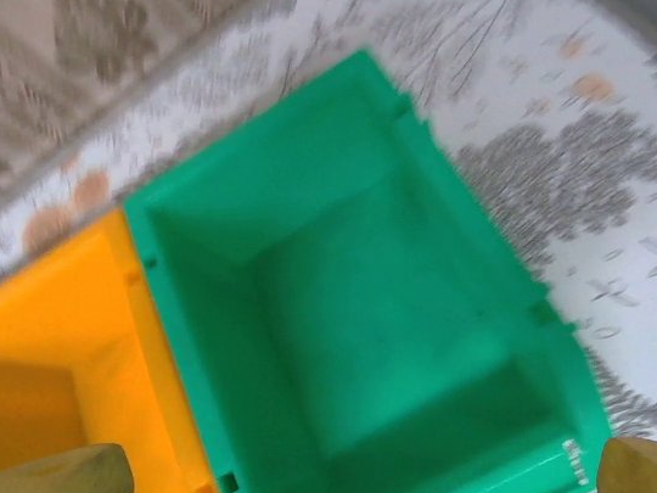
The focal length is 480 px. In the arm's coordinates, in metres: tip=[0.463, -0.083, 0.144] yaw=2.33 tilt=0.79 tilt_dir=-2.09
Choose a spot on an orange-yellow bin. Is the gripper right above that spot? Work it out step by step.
Orange-yellow bin: pixel (69, 368)
Going straight down, the gripper lands at: (444, 444)
Gap right in the image ~ -0.212 m
Gap up in the image ~ 0.044 m
Image right, in the arm's axes = (cos(yaw), sin(yaw)) = (cos(2.33), sin(2.33)) = (-0.688, 0.725)
Image up, in the arm's axes = (-sin(yaw), cos(yaw)) = (-0.725, -0.688)
Move = gap right * image right + gap up * image up = -0.212 * (-0.688, 0.725) + 0.044 * (-0.725, -0.688) = (0.114, -0.184) m
Goal = tip + move = (0.463, -0.083) + (0.114, -0.184) = (0.577, -0.267) m
Length of the move = sqrt(0.114**2 + (-0.184)**2) = 0.216 m
Lined up (within 0.02 m)? 0.216 >= 0.02, so no
